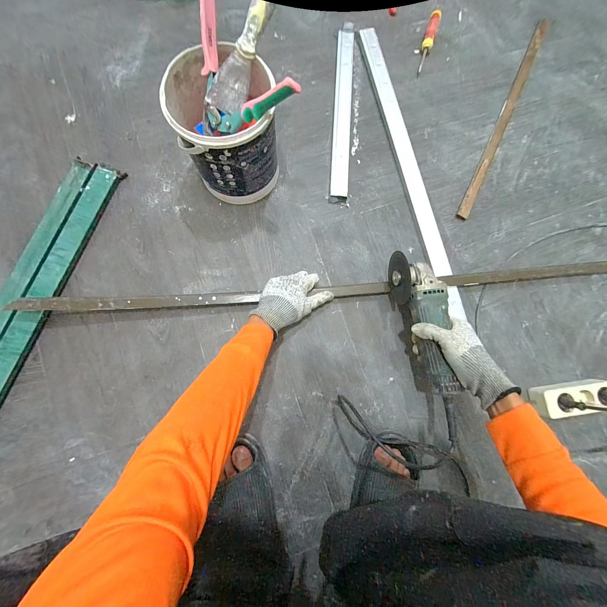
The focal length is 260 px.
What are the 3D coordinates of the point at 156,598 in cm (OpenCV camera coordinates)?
(-9.0, 18.2, 15.8)

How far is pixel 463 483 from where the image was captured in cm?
51.7

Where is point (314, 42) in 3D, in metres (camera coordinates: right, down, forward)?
(0.028, -0.669, 0.658)

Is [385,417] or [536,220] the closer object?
[385,417]

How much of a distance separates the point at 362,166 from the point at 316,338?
0.422 meters

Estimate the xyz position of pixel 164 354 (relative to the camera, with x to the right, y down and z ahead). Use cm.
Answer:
(-28.7, 10.7, 53.1)

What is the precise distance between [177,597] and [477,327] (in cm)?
63.6

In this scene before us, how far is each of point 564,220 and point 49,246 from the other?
1156 millimetres

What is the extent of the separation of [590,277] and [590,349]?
0.169m

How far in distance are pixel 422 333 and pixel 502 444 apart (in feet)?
0.614

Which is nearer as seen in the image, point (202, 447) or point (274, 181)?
point (202, 447)

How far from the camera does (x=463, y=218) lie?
23.83 inches

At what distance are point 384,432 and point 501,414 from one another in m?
0.216

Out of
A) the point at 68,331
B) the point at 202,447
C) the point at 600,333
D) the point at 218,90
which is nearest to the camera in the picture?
the point at 202,447

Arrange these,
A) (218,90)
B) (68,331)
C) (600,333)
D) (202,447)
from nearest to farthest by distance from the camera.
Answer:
(202,447), (218,90), (68,331), (600,333)

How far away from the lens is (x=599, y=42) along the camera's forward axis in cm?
70.0

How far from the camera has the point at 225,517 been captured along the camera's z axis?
420 mm

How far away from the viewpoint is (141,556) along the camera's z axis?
0.556ft

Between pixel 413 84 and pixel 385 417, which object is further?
pixel 413 84

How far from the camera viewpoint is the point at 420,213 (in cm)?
58.7

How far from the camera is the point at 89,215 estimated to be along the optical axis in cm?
54.3

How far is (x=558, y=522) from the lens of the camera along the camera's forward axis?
18.9 cm

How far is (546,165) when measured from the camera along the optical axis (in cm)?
64.3
